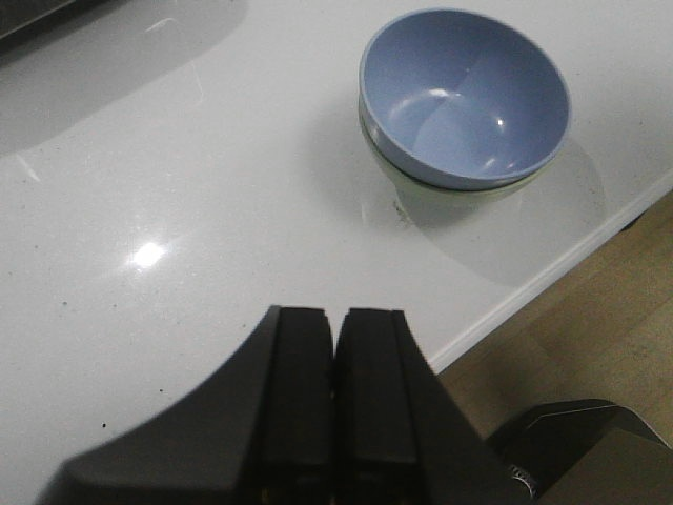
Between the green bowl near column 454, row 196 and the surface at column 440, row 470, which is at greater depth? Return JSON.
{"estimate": "green bowl near column 454, row 196"}
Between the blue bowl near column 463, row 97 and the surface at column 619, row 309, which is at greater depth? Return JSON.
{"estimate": "surface at column 619, row 309"}
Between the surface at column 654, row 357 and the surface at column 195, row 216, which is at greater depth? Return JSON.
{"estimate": "surface at column 654, row 357"}
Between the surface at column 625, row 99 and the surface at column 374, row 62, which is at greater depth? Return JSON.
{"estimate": "surface at column 625, row 99"}
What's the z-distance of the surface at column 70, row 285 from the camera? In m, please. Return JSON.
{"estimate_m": 0.353}
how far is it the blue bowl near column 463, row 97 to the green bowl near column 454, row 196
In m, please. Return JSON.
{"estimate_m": 0.108}
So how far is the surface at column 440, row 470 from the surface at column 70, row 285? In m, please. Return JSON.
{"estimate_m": 0.345}
